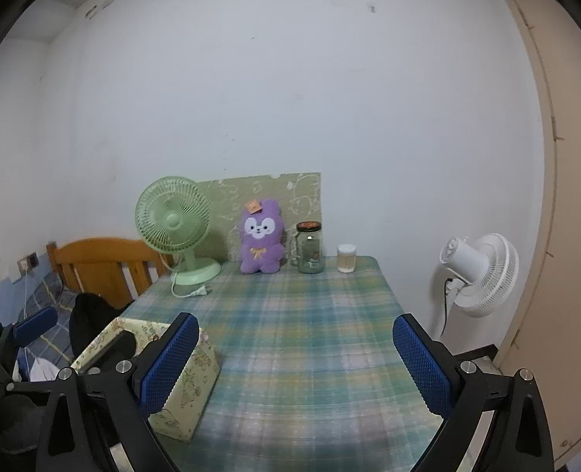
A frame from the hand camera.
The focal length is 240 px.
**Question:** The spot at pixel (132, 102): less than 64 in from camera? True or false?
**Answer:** True.

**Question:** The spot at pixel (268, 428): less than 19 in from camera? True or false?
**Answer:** True.

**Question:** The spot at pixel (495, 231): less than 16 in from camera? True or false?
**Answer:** False.

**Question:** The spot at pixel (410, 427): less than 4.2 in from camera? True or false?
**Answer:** False.

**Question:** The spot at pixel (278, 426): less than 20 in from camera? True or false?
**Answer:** True.

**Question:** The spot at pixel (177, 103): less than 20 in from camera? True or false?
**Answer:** False.

